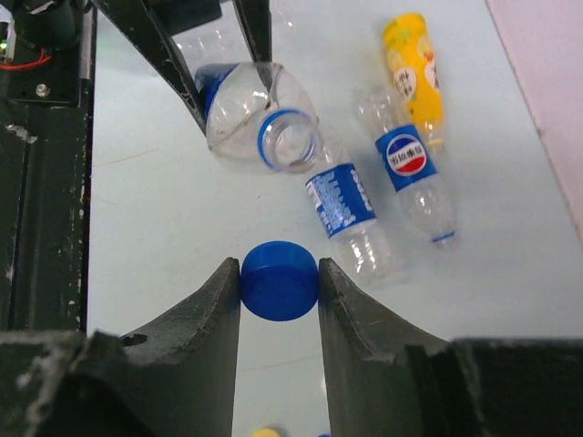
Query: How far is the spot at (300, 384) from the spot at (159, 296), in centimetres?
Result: about 17.6 centimetres
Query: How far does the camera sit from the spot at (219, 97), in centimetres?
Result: about 22.4 centimetres
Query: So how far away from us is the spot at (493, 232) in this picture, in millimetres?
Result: about 576 millimetres
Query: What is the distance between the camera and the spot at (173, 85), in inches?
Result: about 9.3 inches
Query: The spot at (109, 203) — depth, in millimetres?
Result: about 426 millimetres
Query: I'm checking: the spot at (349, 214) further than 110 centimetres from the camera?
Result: no
